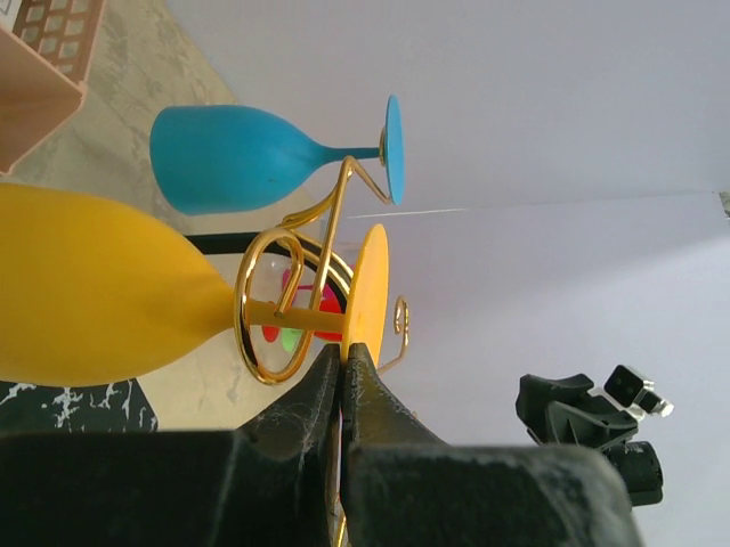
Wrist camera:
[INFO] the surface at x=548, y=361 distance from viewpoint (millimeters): 941
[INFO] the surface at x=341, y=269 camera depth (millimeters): 258
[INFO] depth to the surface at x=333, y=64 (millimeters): 639
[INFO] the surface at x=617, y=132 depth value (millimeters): 780
